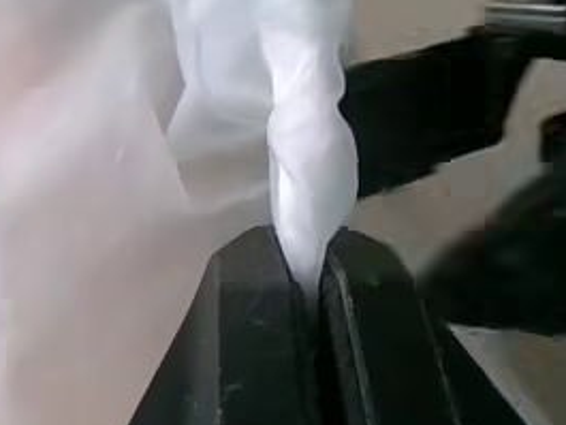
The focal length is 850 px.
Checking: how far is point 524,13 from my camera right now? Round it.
16 cm.
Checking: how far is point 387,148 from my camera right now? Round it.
15 cm.
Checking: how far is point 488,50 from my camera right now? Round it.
17 cm.
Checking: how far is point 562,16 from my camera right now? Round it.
16 cm.
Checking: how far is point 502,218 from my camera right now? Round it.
13 cm.
